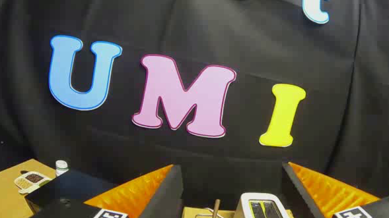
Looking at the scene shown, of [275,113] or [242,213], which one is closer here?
[242,213]

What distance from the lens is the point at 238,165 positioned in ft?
2.85

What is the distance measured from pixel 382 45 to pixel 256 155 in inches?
34.12

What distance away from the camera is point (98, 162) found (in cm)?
83.4

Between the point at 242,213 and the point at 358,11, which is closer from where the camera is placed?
the point at 242,213

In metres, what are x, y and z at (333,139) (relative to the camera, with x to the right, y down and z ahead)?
(0.656, 0.201, 0.891)

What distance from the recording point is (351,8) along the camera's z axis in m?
0.81

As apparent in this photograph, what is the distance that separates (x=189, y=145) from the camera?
2.769 feet

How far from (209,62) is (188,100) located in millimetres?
184

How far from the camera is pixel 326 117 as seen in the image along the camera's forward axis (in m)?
0.87

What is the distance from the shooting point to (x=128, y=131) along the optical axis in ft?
2.70

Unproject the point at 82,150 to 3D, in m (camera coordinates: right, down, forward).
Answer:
(-0.479, 0.218, 0.823)

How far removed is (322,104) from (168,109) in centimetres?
67.1

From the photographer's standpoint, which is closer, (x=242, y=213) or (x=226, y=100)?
(x=242, y=213)

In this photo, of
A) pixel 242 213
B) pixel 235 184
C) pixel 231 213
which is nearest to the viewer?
pixel 242 213

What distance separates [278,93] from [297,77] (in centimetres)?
12.2

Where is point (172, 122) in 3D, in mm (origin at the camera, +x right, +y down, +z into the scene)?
(-84, 59, 827)

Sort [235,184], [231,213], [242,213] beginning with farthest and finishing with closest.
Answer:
[235,184]
[231,213]
[242,213]

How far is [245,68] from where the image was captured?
0.82 metres

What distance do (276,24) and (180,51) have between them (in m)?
0.43

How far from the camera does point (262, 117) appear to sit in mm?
848

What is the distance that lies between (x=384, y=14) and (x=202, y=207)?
1426 millimetres

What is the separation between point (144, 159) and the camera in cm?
84.2
